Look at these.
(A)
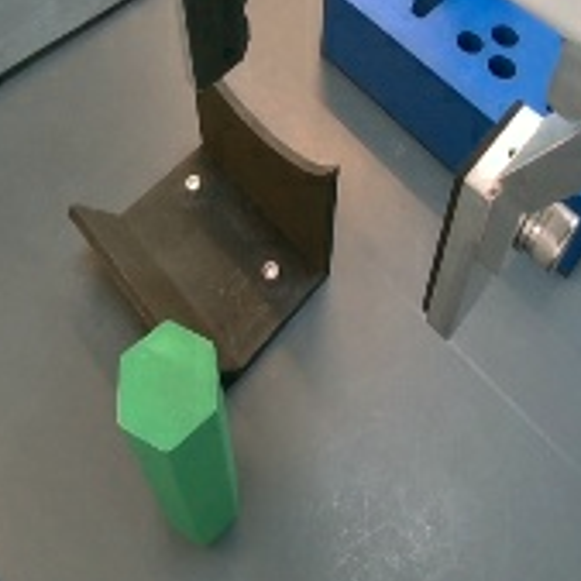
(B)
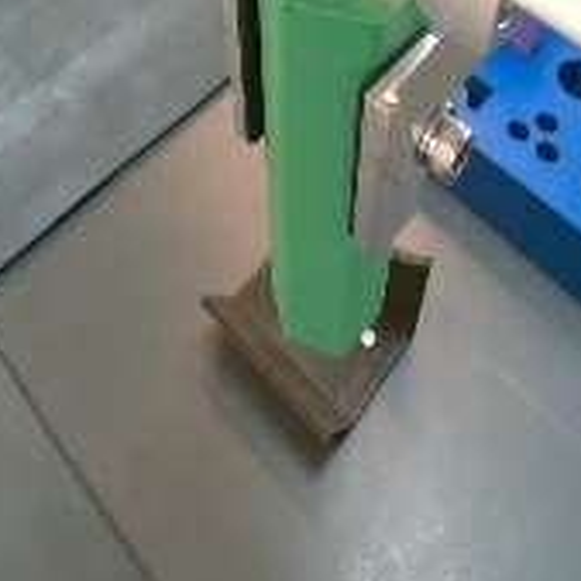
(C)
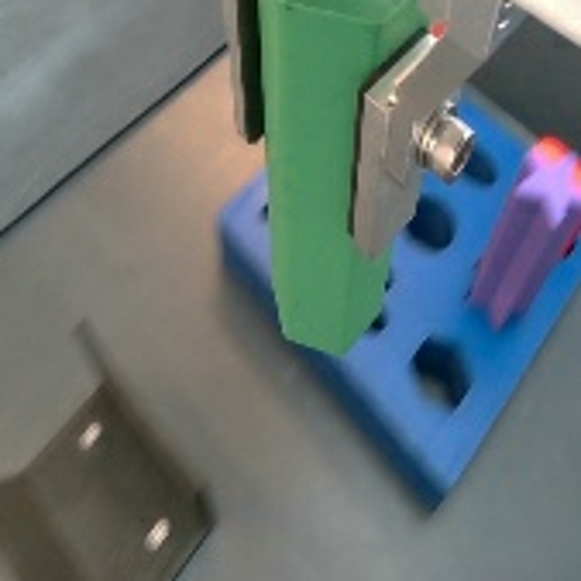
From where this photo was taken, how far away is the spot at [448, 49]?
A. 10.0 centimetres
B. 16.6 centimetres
A.

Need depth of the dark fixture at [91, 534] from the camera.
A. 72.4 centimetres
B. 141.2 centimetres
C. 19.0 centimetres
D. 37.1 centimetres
D.

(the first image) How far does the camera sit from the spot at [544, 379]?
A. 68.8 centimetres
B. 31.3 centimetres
B.

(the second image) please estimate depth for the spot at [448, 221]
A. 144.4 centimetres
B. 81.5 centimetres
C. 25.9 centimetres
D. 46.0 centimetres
D.

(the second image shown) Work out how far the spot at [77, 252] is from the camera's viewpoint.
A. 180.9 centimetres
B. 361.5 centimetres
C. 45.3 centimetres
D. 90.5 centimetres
C.

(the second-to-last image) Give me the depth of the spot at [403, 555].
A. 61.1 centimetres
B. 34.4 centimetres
B.

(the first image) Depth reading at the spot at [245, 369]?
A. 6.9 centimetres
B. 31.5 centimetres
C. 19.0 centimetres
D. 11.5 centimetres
B.

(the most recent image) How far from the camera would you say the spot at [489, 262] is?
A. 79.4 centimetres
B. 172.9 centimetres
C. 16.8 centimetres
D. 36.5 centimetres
D.

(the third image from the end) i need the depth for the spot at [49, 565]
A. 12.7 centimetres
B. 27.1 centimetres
B.

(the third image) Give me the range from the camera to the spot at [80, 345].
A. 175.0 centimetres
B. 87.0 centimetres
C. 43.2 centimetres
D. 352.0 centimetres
C.

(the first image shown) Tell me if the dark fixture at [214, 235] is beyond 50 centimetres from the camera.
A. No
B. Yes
A.

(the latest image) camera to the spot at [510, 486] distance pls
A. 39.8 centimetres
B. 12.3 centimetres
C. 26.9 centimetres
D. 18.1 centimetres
A.

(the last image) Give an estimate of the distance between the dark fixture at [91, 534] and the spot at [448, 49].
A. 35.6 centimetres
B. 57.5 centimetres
A.

